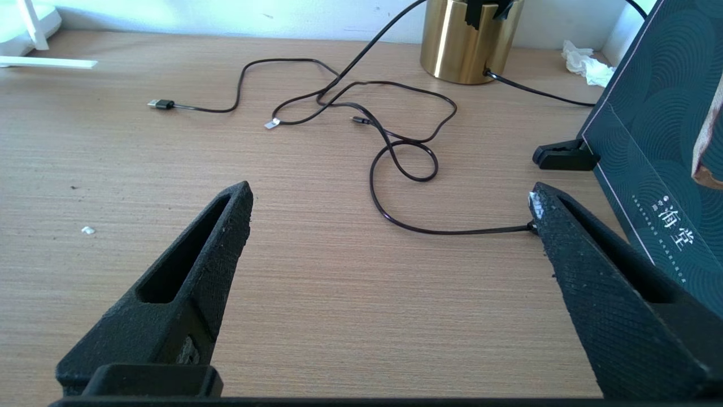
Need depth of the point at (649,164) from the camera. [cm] 31.2 cm or so.
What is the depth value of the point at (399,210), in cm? It's 34.5 cm away.
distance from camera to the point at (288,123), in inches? Depth: 16.7 in.
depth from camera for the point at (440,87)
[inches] Close to 19.1 in.
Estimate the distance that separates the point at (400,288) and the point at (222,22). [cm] Just about 50.0 cm.
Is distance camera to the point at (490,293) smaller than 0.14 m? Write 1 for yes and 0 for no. 0
